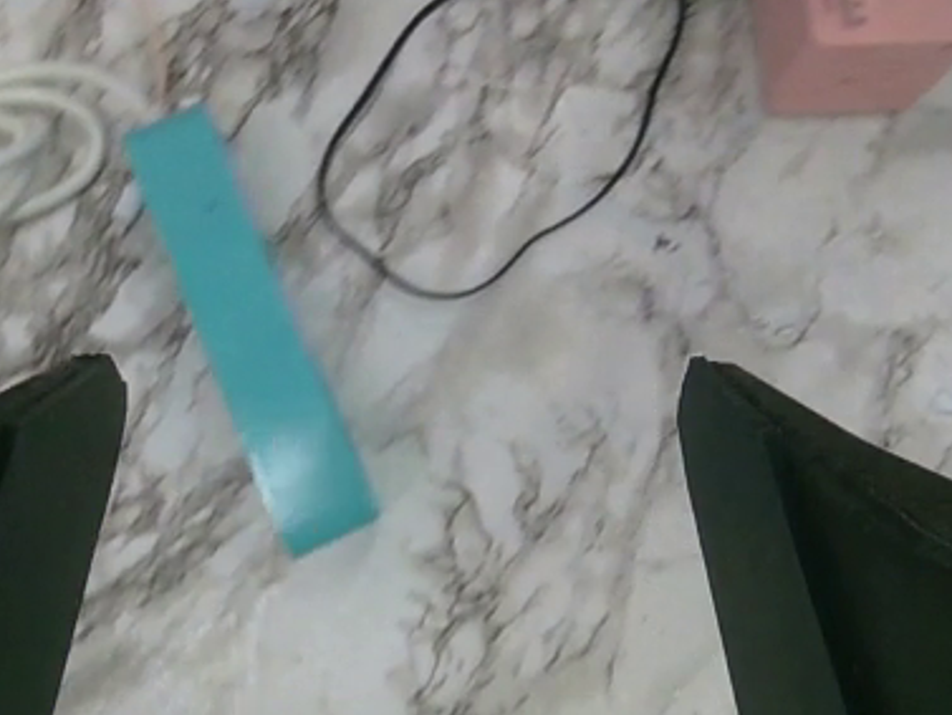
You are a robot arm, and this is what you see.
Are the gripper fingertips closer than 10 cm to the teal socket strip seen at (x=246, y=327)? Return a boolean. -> False
